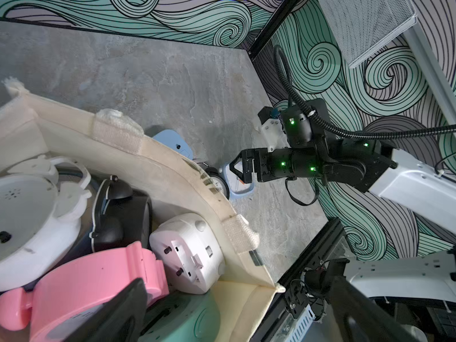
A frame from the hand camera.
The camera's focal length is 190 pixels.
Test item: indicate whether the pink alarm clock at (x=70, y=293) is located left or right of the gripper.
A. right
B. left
B
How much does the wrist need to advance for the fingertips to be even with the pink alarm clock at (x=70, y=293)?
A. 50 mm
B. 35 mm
B
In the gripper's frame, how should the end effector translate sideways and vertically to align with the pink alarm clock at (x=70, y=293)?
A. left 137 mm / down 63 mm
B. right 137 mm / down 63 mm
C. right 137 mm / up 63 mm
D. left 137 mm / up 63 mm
A
